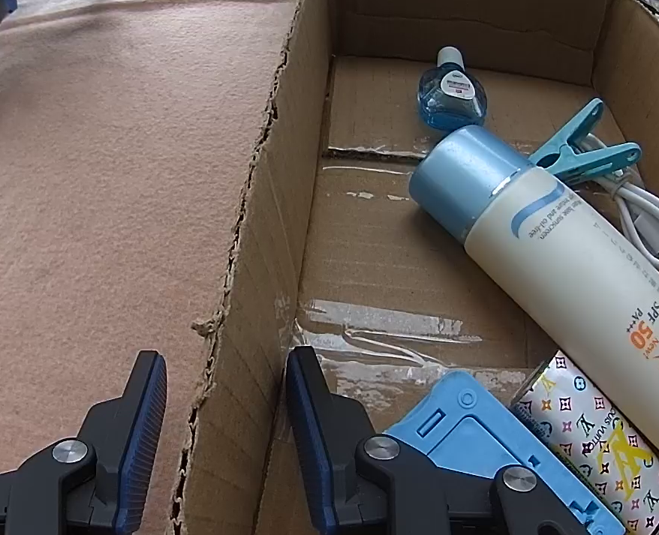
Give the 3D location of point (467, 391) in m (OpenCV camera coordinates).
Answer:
(0.037, 0.032, 0.117)

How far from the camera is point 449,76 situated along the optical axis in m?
0.170

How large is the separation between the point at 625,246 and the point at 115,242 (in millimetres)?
169

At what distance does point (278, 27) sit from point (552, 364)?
0.738 ft

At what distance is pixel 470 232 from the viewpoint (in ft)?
0.426

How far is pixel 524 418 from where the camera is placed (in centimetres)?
11.2

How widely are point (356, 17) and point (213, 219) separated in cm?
12.5

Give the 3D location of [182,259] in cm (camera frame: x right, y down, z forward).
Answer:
(-5.0, -0.2, 15.3)

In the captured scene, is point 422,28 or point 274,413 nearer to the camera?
point 274,413

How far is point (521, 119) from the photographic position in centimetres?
19.3

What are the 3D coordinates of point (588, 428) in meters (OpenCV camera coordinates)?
(0.072, 0.042, 0.106)

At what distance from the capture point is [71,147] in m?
0.184

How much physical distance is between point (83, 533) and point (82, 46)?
0.280 m

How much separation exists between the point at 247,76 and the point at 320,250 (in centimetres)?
11.2

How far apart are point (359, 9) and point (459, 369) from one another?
0.550 ft

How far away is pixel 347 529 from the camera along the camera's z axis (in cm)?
6.9

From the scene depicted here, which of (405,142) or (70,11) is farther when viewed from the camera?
(70,11)

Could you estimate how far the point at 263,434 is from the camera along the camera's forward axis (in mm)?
108

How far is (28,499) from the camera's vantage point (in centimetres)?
5.7

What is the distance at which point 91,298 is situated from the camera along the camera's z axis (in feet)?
0.469

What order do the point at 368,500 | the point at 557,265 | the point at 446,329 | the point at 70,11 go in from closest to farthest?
the point at 368,500
the point at 557,265
the point at 446,329
the point at 70,11

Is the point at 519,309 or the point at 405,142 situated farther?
the point at 405,142

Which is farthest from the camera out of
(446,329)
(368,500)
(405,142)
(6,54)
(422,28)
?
(6,54)
